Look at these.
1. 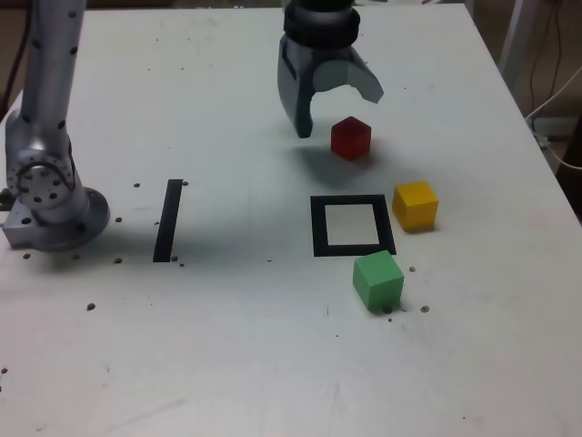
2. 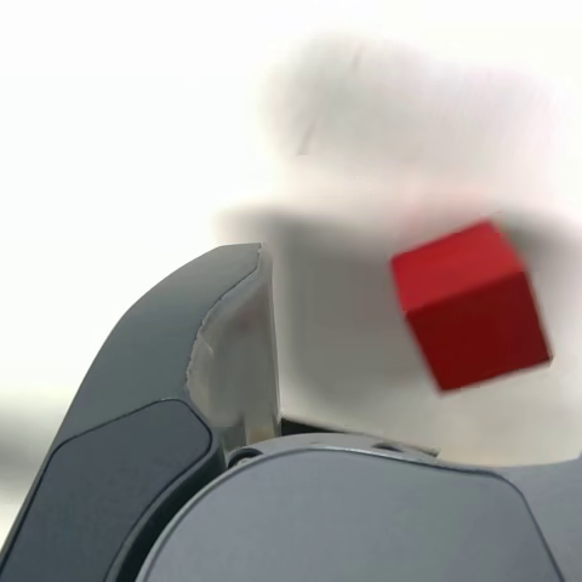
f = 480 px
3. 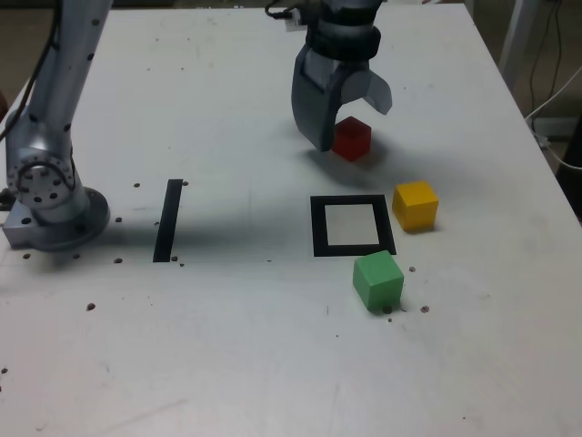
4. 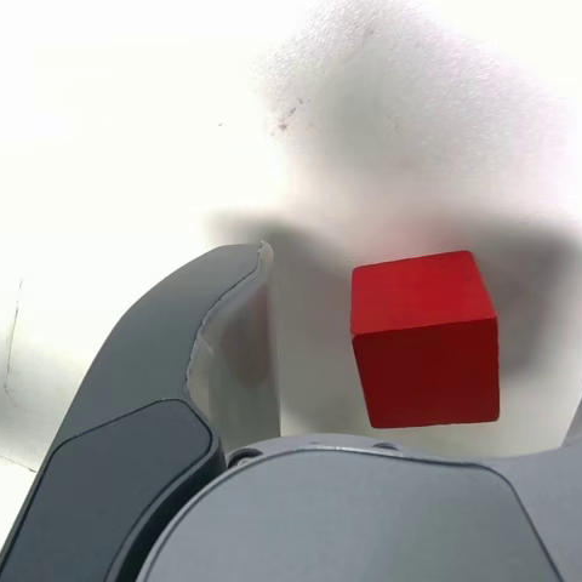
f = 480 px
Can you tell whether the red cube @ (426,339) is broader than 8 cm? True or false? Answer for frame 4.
False.
